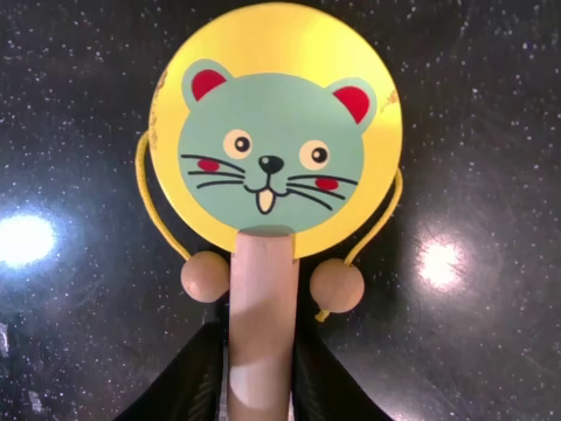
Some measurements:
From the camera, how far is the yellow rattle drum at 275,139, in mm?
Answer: ~73 mm.
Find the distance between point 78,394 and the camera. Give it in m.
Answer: ~0.11 m.
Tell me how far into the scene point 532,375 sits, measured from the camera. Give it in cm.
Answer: ~10 cm.
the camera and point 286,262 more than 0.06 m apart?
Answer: Yes.
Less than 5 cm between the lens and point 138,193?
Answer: No.
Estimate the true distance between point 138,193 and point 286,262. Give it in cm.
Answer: ~4 cm.
